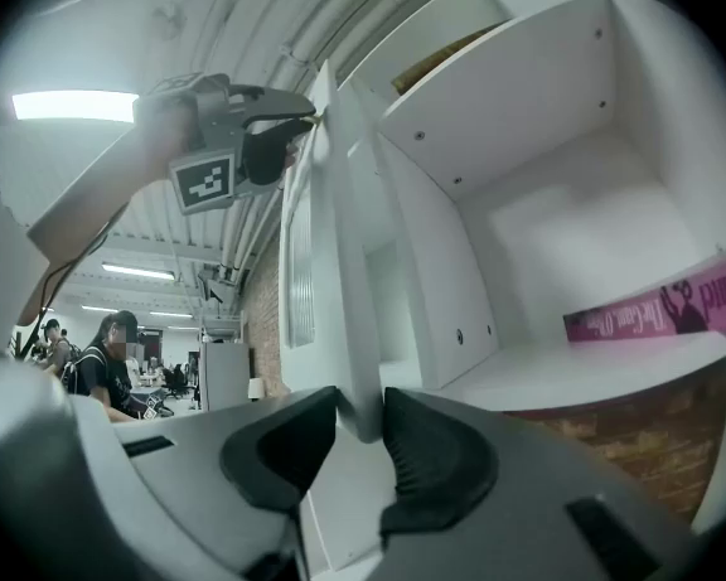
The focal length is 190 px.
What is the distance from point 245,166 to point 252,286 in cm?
263.7

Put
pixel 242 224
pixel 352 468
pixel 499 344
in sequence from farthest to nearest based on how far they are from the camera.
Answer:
pixel 242 224, pixel 352 468, pixel 499 344

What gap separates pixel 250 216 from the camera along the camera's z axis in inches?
59.33

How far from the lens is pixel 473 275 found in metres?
0.271

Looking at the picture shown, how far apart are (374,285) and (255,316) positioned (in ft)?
6.896

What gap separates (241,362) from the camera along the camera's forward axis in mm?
1913

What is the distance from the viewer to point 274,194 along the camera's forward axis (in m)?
1.337

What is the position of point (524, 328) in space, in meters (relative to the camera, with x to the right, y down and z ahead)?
(0.263, 0.060, 0.252)

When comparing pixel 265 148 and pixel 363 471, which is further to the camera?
pixel 363 471

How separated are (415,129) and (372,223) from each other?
220mm

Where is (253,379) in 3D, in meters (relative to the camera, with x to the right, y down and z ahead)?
(-1.034, 0.842, 1.564)

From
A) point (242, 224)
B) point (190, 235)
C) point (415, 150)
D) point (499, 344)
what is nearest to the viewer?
point (415, 150)

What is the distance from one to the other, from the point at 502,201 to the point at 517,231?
0.219 ft

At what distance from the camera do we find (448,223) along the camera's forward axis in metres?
0.265

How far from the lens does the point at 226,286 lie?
9.596 ft

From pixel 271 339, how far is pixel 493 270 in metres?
1.618

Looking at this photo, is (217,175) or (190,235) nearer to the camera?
(217,175)

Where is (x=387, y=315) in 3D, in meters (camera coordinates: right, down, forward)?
(0.060, 0.062, 0.462)

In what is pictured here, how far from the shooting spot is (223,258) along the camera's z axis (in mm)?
2027

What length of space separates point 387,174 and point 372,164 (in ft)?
0.392

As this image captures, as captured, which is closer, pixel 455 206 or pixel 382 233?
pixel 455 206

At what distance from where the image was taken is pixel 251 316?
2.317m

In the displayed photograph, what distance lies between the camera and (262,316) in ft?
5.838
